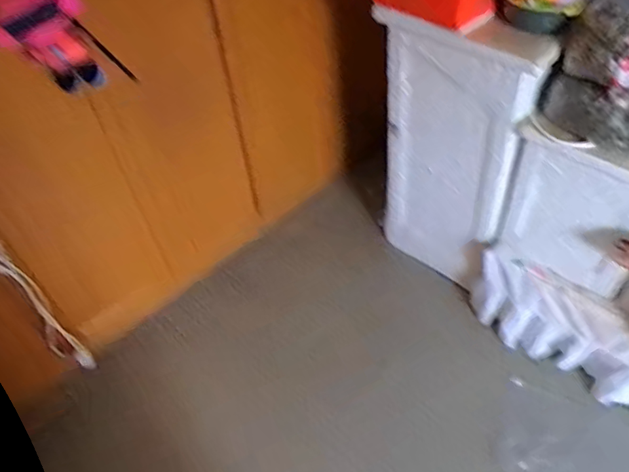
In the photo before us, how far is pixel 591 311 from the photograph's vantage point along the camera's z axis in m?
1.374

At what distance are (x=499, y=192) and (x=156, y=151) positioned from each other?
0.935 m

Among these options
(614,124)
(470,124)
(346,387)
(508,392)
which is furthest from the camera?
(346,387)

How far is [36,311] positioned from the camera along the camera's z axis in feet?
4.925

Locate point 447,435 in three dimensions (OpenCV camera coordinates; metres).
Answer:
(0.434, 0.645, 1.675)

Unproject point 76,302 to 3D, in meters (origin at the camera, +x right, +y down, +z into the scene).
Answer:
(-0.681, 0.188, 1.552)

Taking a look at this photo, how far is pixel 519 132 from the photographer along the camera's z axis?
123.0cm

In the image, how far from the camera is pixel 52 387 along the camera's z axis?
1850 millimetres

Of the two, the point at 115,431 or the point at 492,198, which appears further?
the point at 115,431

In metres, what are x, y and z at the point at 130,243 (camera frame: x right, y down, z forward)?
(-0.529, 0.019, 1.535)

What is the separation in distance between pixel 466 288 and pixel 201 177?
2.974 ft

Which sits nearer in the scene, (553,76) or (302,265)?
(553,76)

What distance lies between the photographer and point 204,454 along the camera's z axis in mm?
1785

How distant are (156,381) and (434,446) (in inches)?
38.34

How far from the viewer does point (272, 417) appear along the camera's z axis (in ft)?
5.910

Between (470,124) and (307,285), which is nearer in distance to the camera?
(470,124)

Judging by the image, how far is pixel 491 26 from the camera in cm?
117.4

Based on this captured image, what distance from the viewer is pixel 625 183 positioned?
3.663 ft

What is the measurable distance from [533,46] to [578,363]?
0.927 metres

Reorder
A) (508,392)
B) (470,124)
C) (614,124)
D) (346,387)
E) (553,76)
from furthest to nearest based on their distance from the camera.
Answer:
(346,387), (508,392), (470,124), (553,76), (614,124)

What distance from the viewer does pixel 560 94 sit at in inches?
46.00

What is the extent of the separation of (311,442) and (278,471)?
136 mm

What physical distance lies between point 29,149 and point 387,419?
131.1cm
